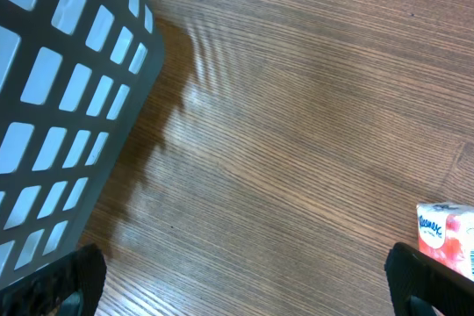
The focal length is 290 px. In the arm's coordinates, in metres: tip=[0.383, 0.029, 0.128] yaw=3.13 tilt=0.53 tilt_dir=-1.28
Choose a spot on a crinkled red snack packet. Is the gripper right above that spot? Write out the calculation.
Crinkled red snack packet: at (463, 232)
Spot straight below the gripper: (274, 209)
Error right in the picture: about 0.113 m
Error up in the picture: about -0.004 m
Picture right, in the arm's axes = (cos(yaw), sin(yaw)) = (cos(3.13), sin(3.13)) = (-1.000, 0.012)
Picture up, in the arm's axes = (-sin(yaw), cos(yaw)) = (-0.012, -1.000)
Move = error right * picture right + error up * picture up = 0.113 * (-1.000, 0.012) + (-0.004) * (-0.012, -1.000) = (-0.113, 0.005) m
Goal = tip + move = (0.383, 0.029) + (-0.113, 0.005) = (0.270, 0.034) m
Length of the move = sqrt((-0.113)^2 + 0.005^2) = 0.113 m
Lined up (within 0.02 m)? 0.113 >= 0.02, so no
